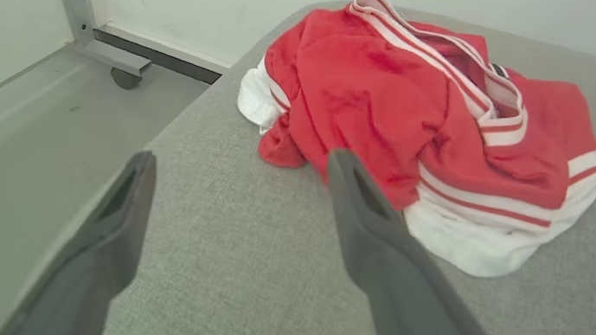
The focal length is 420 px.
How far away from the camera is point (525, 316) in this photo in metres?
0.23

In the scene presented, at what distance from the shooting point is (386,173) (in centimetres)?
26.1

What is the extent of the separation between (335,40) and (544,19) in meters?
0.42

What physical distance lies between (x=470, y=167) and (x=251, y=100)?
158 mm

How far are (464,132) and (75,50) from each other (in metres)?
0.98

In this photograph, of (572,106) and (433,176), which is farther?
(572,106)

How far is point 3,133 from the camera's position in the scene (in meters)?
0.82

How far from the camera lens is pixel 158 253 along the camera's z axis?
9.89 inches

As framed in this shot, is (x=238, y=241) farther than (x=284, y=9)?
No

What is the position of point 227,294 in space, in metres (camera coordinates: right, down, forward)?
(-0.040, 0.072, 0.235)

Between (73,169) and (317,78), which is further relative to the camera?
(73,169)

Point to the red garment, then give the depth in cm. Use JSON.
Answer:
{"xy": [426, 116], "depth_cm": 26.1}

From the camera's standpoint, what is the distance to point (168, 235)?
0.26 meters

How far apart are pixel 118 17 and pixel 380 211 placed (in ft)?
3.17

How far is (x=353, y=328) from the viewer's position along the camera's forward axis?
227 millimetres

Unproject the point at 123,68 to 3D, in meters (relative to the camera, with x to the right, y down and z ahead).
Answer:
(-0.375, -0.214, 0.857)

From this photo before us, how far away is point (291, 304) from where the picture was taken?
233mm

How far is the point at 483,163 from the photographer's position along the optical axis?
25.7 centimetres
